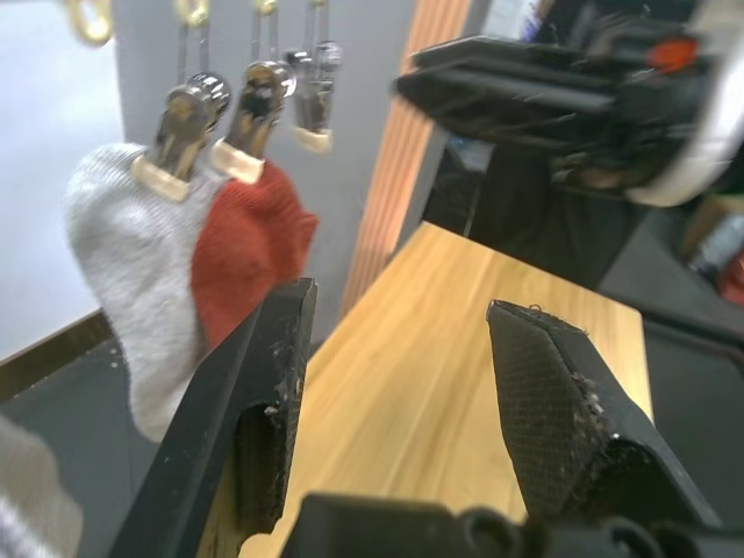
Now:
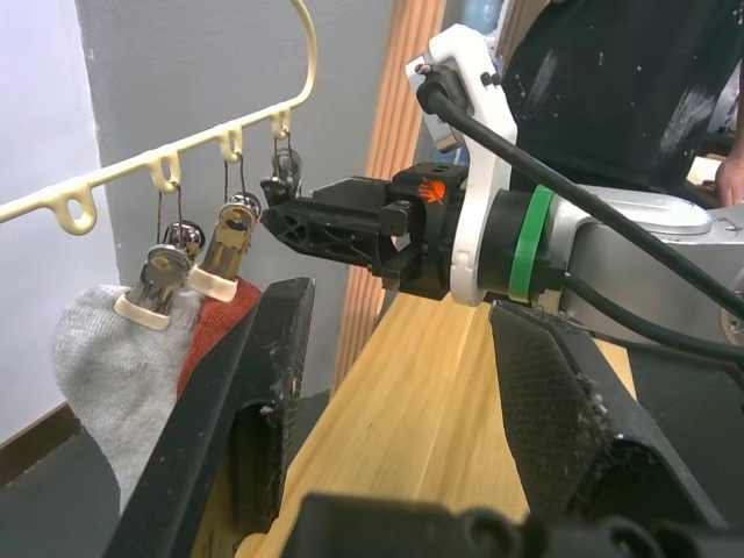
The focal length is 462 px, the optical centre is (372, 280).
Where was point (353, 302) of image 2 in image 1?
[366, 238]
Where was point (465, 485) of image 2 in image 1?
[468, 419]
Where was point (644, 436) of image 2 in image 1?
on the gripper
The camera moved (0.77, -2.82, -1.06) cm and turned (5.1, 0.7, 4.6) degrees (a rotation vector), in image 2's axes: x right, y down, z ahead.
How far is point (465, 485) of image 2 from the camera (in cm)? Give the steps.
In image 1: (468, 419)
Lens distortion: small
Corrected for the turn = (468, 419) rotated by (-5.1, -0.7, -4.6) degrees = (478, 456)
Parallax in y = 456 - 485 = -29 px
Pixels from centre = 456 - 280 = 176 px
Depth = (focal length · move down - pixels from centre · move ahead) / parallax = (462 · (-2.82) - 176 · (-1.06)) / (-29) = (-1302.84 - (-186.56)) / (-29) = -1116.28 / (-29) = 38.5 cm
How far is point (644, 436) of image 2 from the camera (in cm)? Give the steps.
In image 1: it moves with the camera, so can't triangulate
Estimated depth ≈ 6.0 cm
